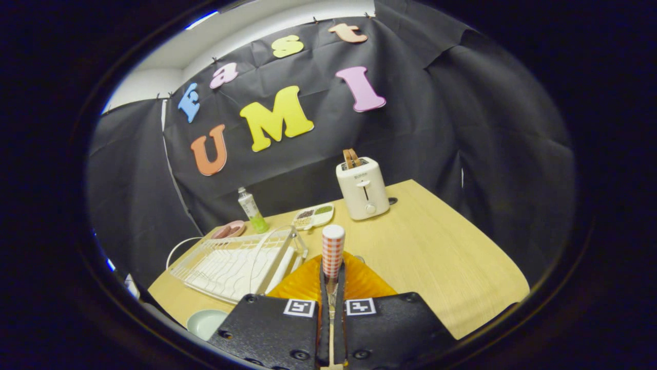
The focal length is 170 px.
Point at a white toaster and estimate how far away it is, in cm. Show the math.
Pixel: (359, 179)
Edges: (342, 194), (383, 181)
Size in pixels = sqrt((383 - 342)**2 + (194 - 181)**2) = 43 px
Physical size ~ 11.7 cm
Depth = focal length * physical size / size in pixels = 170 * 11.7 / 43 = 46.3 cm
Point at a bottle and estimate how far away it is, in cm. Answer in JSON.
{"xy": [247, 202], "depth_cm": 56.3}
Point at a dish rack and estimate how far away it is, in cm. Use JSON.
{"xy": [231, 267], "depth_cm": 36.0}
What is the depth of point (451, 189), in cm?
72.1
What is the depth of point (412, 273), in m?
0.22
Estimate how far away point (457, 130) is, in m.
0.58
